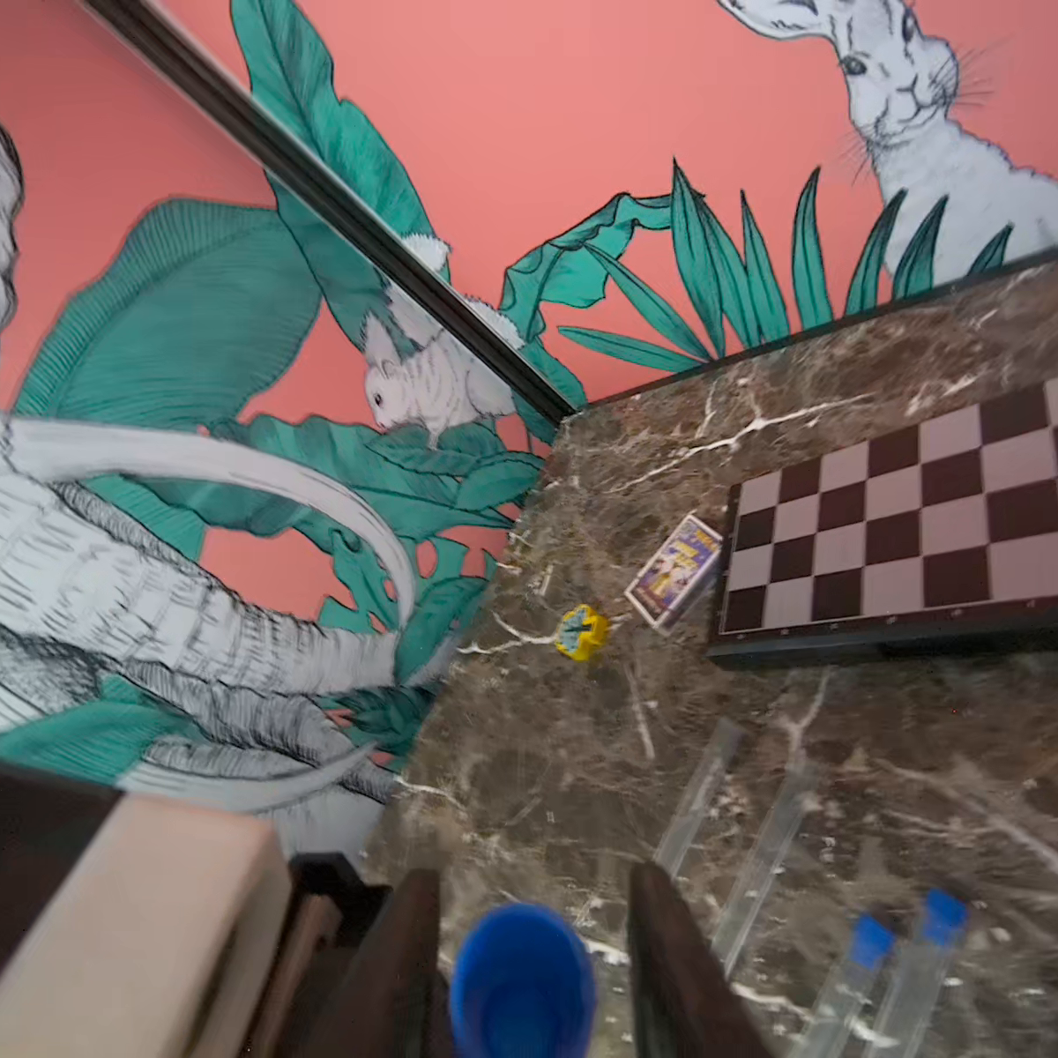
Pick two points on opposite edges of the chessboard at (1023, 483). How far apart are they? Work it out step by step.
Physical span ≈ 14.5 cm
Endpoints: (1016, 390), (1036, 648)
Span in pixels = √((1036 − 1016)² + (648 − 390)²) = 259 px
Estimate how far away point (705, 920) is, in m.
0.36
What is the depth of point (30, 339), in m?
0.57
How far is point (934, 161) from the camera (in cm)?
41.8
